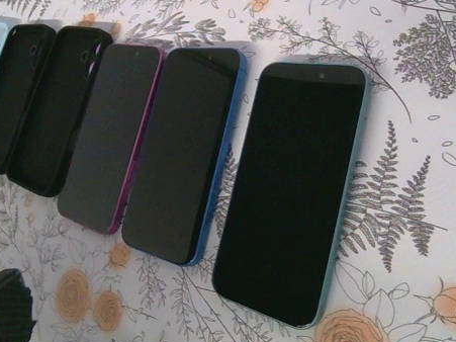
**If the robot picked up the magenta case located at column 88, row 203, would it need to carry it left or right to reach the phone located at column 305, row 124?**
Right

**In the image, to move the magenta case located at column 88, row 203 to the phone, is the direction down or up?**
Up

